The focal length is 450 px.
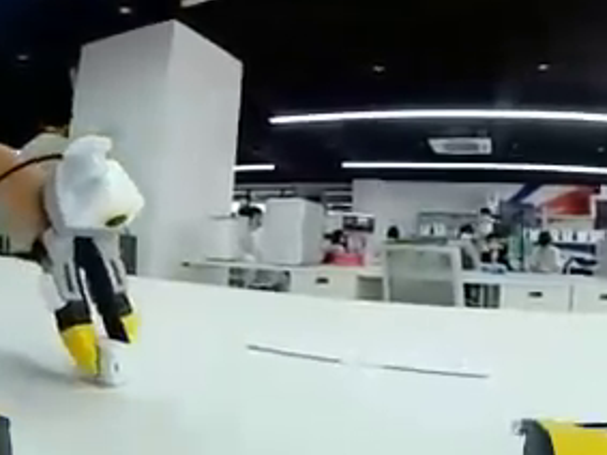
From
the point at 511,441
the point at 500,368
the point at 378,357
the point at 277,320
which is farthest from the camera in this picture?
the point at 277,320

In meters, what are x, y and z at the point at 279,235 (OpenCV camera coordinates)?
(-0.140, 0.045, 2.711)

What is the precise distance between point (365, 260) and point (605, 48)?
2807 mm

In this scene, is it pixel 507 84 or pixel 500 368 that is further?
pixel 507 84

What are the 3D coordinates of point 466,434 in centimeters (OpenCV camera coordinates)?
(12.4, 15.2, 29.7)

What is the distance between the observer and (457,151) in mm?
5111

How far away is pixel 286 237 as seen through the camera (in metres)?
2.693

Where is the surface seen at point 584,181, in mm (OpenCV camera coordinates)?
(3608, -589, 4978)

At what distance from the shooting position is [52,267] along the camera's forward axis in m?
0.346

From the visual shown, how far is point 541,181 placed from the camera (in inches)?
201.97

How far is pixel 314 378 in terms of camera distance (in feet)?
1.445

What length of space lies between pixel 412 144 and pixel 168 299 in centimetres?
461.5

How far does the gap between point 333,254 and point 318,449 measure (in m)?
2.827

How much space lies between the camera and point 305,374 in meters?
0.457

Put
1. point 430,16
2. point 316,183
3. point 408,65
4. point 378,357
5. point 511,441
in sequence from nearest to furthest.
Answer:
point 511,441, point 378,357, point 430,16, point 408,65, point 316,183

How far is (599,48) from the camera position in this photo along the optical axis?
3.065 metres

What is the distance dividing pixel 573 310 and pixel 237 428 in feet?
7.471

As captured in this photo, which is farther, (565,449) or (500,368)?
(500,368)

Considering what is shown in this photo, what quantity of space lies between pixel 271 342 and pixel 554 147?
5699 mm

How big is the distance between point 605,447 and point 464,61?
4209 millimetres

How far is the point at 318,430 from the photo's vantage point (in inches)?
12.20

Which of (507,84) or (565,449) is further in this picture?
(507,84)

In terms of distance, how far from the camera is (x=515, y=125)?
4.829 meters
